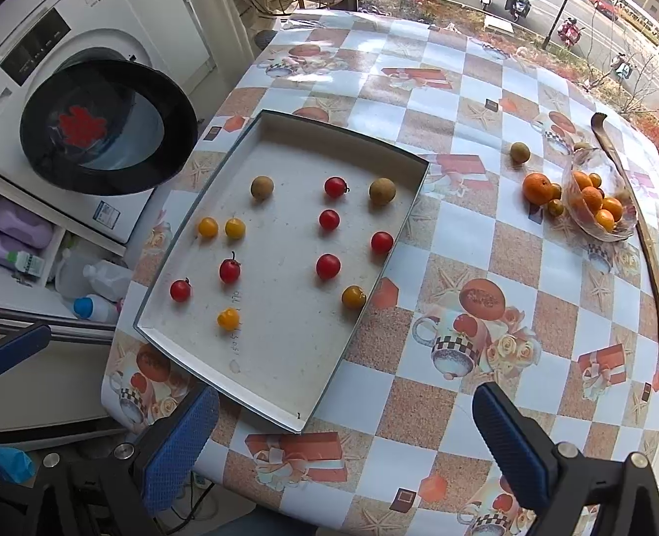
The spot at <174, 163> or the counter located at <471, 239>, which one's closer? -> the counter located at <471, 239>
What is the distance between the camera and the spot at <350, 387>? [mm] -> 269 mm
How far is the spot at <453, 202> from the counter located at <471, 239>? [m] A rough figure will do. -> 0.05 m
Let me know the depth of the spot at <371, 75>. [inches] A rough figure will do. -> 15 in
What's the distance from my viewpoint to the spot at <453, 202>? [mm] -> 310 mm
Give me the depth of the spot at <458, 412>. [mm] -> 250 mm
